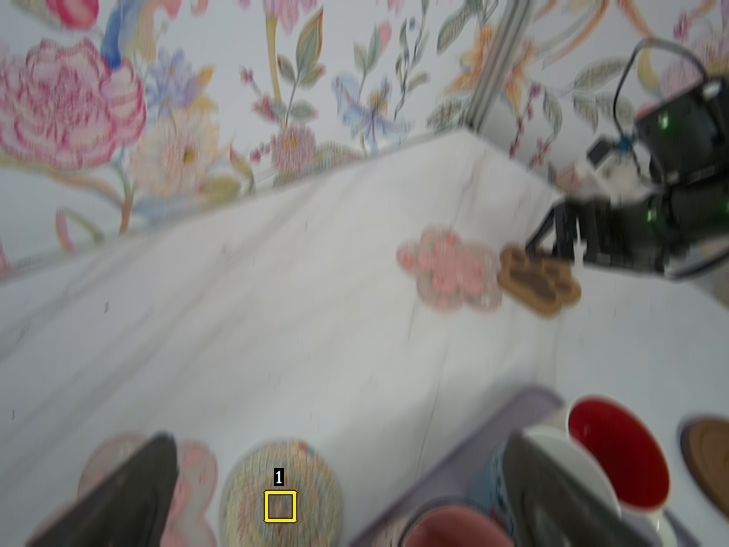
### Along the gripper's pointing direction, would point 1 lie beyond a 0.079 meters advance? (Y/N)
Y

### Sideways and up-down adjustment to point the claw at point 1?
Left: 0.052 meters, down: 0.232 meters

